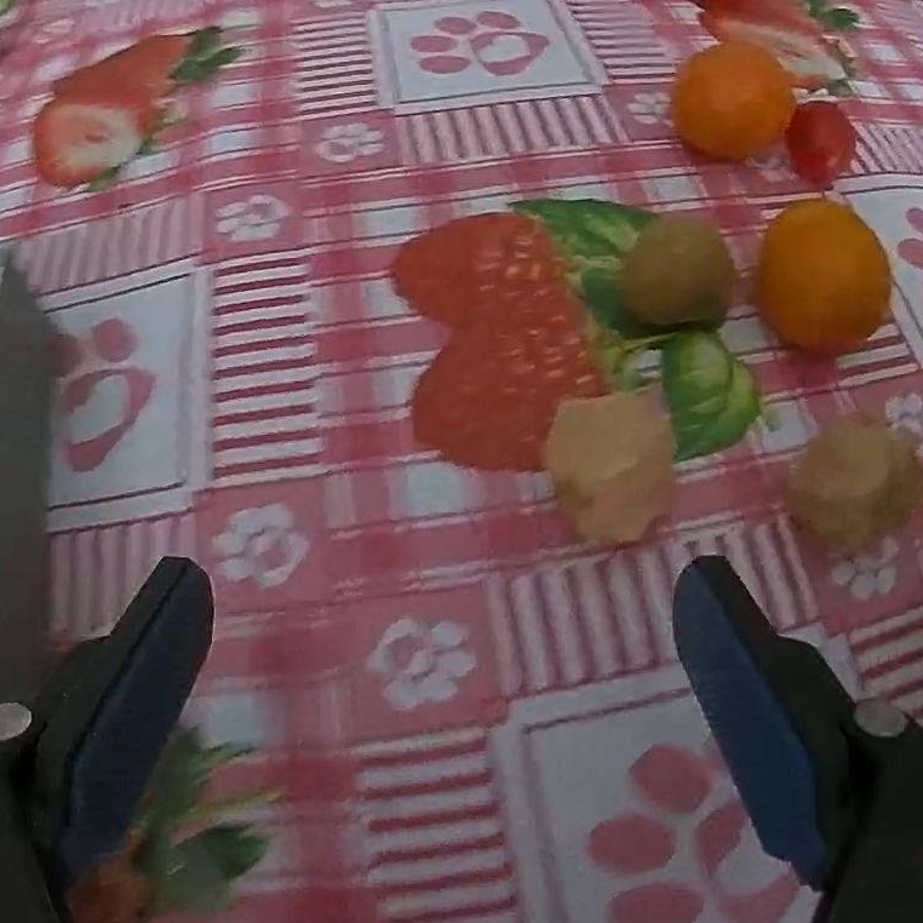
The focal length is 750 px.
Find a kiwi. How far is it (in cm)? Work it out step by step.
Location: (677, 273)
Opposite edges: (677, 216), (677, 325)
Size in pixels = 325 − 216 = 109 px
Actual size ≈ 2.5 cm
Distance = focal length × actual size / size in pixels = 750 × 2.5 / 109 = 17.2 cm
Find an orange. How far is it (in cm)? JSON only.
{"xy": [825, 267], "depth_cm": 15.0}
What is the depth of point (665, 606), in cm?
13.9
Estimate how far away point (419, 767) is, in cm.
12.5
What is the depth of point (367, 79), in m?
0.232
